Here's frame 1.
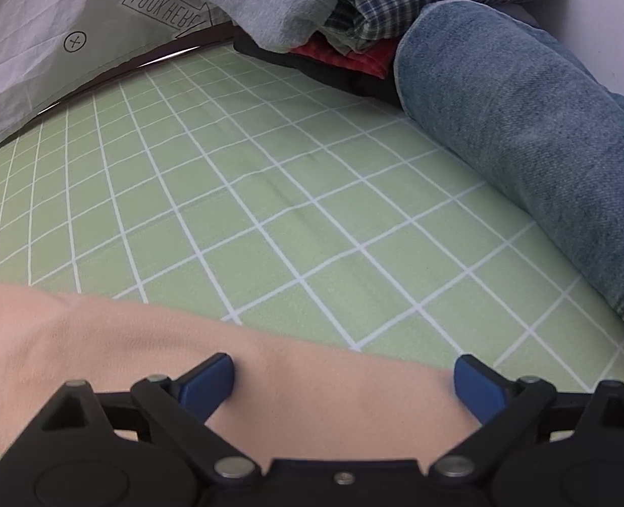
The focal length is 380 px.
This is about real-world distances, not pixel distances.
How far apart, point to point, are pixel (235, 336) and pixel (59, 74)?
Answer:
40.6 cm
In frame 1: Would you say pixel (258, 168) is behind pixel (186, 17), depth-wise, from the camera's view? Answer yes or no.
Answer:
no
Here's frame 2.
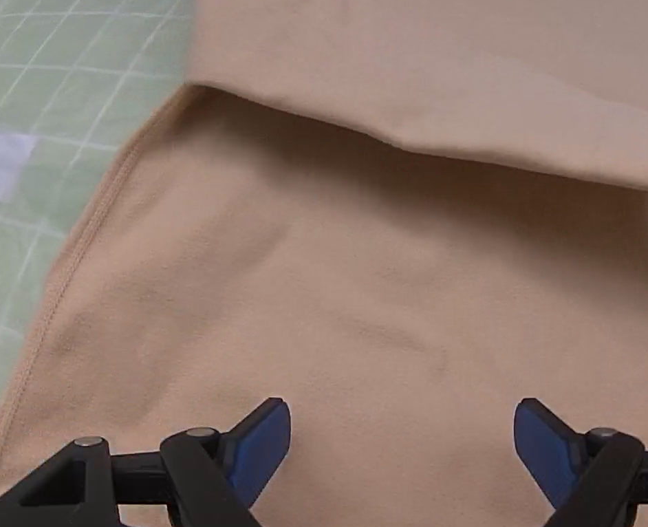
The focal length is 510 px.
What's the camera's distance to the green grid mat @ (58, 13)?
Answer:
26.9 cm
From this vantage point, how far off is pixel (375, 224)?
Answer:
19.9 cm
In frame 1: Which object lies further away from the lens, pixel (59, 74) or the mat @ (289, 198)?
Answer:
pixel (59, 74)
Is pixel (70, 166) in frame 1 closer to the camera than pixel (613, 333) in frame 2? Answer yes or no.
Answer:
no
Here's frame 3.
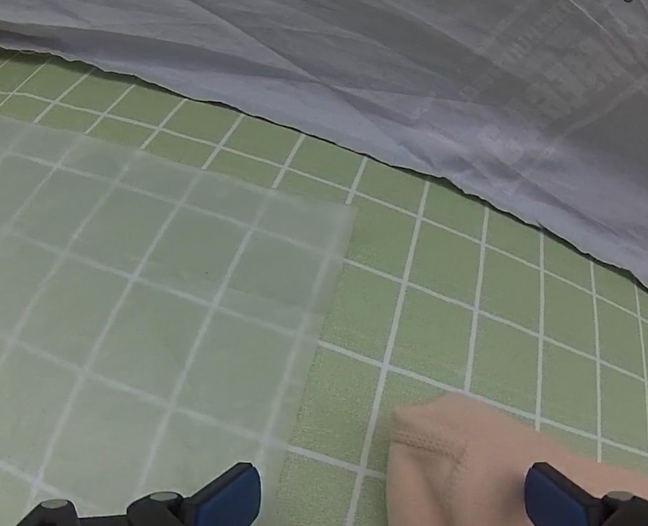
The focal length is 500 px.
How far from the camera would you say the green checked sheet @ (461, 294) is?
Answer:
23.7 cm
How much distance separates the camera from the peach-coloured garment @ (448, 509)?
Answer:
15.8 cm
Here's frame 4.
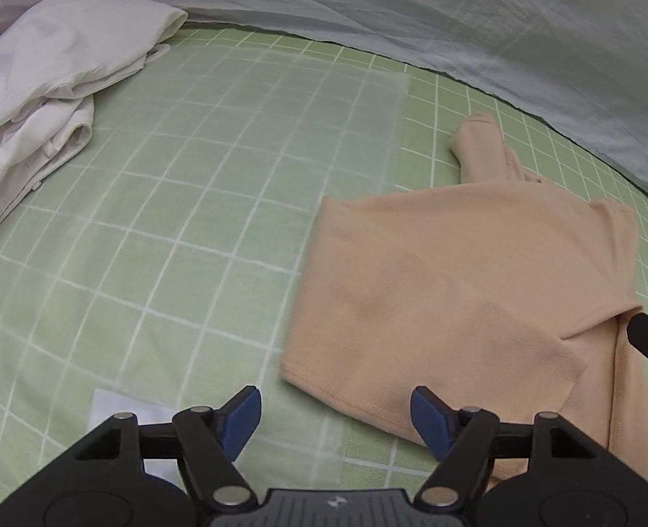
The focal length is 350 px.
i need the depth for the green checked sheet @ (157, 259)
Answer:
19.6 cm
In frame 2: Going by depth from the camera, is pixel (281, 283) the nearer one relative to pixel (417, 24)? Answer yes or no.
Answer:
yes
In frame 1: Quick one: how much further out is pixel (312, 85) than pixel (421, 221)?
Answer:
13.2 cm
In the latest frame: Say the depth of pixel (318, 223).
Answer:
20.1 cm
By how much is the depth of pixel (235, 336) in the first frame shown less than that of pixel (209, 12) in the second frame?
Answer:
4.6 cm
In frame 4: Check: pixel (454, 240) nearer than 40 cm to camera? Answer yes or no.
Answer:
yes
